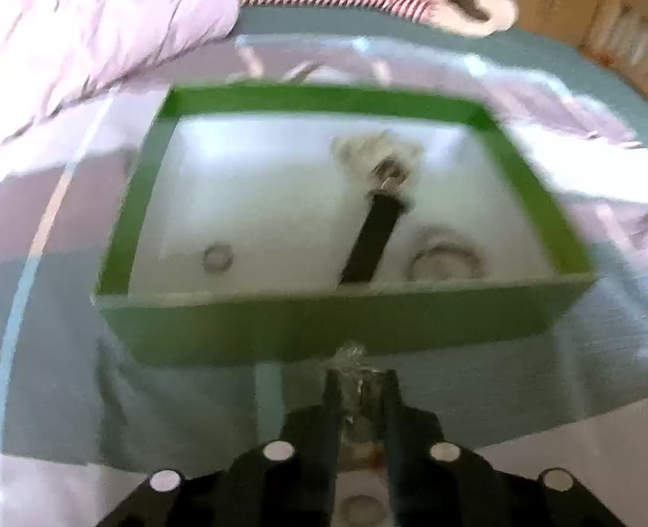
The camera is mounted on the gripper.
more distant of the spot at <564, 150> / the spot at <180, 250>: the spot at <564, 150>
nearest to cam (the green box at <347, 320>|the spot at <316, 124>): the green box at <347, 320>
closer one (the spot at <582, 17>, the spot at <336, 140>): the spot at <336, 140>
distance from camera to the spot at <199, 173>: 11.5in
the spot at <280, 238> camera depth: 10.1in
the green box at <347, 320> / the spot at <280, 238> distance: 4.2in
